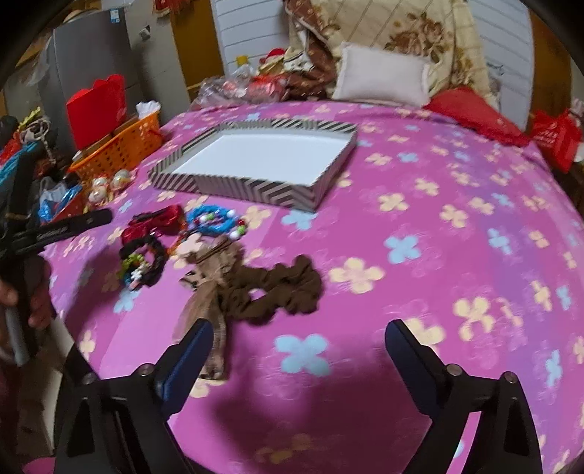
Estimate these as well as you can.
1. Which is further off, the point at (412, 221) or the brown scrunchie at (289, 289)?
the point at (412, 221)
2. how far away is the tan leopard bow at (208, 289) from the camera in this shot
approximately 6.1 in
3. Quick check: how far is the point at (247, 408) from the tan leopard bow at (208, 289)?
approximately 3.6 in
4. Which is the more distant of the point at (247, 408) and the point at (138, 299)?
the point at (138, 299)
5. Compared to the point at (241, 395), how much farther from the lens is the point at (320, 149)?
approximately 9.6 in
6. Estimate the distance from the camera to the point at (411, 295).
approximately 6.6 in
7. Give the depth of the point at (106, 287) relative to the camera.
approximately 8.6 in
